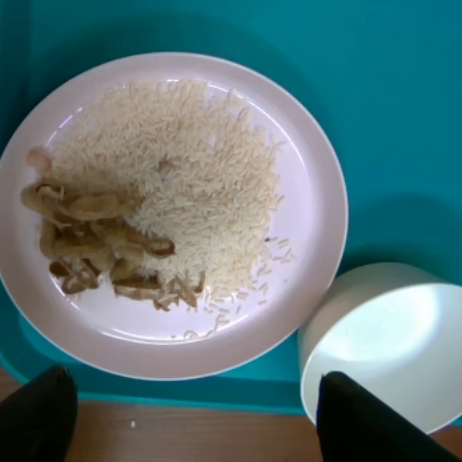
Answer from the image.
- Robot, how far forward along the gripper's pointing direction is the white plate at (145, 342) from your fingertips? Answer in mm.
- Around 140 mm to go.
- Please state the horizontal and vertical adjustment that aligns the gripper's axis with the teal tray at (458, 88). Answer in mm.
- Go 139 mm right and 43 mm up.
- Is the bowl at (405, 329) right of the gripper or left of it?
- Pretty sure it's right.
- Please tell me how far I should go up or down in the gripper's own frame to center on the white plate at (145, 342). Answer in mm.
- The gripper should go 104 mm down.
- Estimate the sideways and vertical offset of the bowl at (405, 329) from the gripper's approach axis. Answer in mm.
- Move 139 mm right and 110 mm down.
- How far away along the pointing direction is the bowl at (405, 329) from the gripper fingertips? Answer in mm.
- Approximately 161 mm.
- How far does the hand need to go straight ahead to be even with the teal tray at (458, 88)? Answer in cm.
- About 16.9 cm, forward only.
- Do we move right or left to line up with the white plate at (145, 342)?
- My answer: left.
